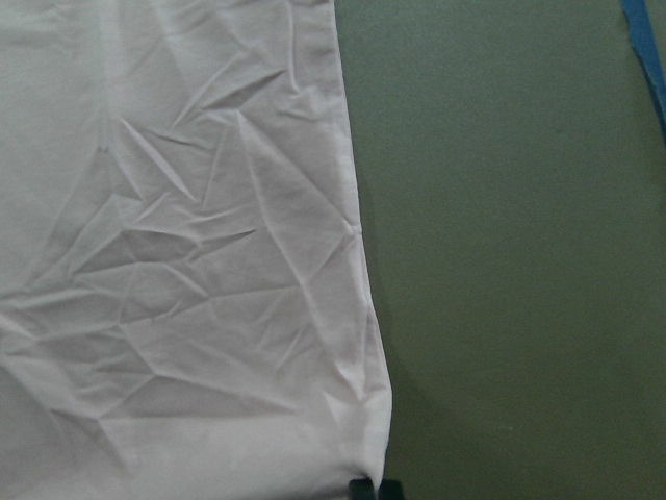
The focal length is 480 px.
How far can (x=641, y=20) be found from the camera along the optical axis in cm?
20.7

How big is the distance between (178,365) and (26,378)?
7.0 centimetres

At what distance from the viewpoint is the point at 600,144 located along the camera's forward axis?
0.203m

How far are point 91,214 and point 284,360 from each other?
0.111 metres

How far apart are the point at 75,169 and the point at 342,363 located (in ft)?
0.493

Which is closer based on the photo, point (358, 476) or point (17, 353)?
point (358, 476)

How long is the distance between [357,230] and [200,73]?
103 mm

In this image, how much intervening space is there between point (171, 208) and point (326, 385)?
10.4 centimetres

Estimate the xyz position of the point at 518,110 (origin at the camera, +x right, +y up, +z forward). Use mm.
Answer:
(80, 59, 208)

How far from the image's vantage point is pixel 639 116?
8.00 inches

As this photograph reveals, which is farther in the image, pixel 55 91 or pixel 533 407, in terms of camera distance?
pixel 55 91

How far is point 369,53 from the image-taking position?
0.216 m

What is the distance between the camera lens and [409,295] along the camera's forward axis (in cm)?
20.4

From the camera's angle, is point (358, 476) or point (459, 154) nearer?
point (358, 476)

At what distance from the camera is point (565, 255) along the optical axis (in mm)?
200

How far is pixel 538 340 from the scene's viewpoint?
0.198 metres

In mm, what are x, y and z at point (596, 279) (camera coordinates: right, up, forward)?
(108, -13, 198)

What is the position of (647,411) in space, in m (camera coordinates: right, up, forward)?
(0.126, -0.066, 0.192)

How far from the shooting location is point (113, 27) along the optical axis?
0.742ft

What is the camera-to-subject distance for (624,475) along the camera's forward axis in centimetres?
19.0

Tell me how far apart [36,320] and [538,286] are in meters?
0.220
